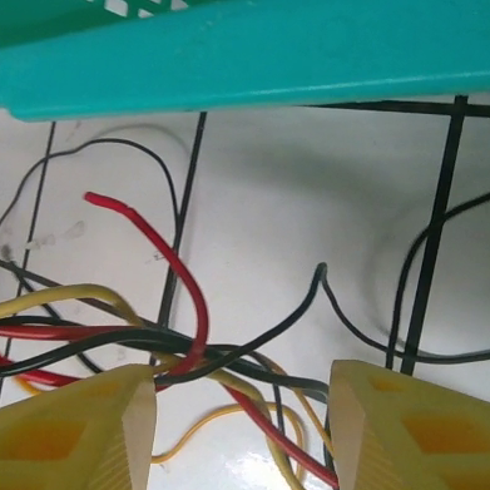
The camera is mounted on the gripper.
Q: lateral offset of the teal basket at pixel (x=46, y=9) from the end effector's fingertips. Give it in centimeters. Format: JSON Use signs: + is right.
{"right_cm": -6.1}
gripper pushed 20 centimetres where it points... still short of the teal basket at pixel (x=46, y=9)? Format: JSON
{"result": false}
